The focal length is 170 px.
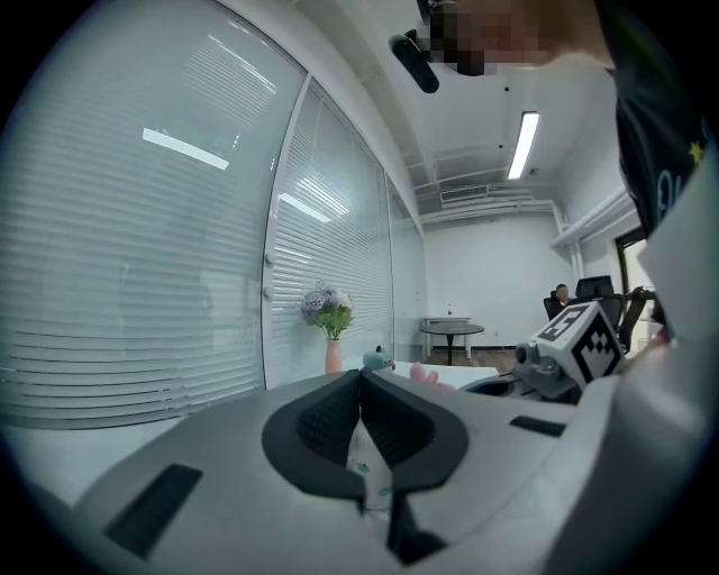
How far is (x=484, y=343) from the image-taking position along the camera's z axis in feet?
8.774

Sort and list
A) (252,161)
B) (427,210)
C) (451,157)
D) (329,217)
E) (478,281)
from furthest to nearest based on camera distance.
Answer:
(427,210) → (478,281) → (451,157) → (329,217) → (252,161)

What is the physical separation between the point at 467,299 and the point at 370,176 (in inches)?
112.54

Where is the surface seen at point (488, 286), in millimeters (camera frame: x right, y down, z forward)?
(2463, 6, 2778)

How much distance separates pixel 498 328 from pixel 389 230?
2.888 m

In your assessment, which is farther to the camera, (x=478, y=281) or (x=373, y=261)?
(x=478, y=281)

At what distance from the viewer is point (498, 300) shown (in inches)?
104.80

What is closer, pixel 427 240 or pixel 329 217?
pixel 329 217

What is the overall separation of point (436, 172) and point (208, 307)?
3715 mm

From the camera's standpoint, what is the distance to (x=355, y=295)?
888mm

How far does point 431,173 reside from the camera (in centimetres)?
269.4

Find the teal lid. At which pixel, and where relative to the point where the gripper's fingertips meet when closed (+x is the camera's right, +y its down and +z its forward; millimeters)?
(379, 361), offset (12, 20, 48)

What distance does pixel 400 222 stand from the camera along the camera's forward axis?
6.116 ft

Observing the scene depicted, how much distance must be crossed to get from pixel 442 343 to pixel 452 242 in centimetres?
209.1

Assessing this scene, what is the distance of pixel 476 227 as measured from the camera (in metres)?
3.002

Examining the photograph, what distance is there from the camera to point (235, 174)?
0.367m

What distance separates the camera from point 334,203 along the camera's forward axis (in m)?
0.777

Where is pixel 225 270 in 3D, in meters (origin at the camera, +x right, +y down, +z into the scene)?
(-0.334, -0.041, 0.360)
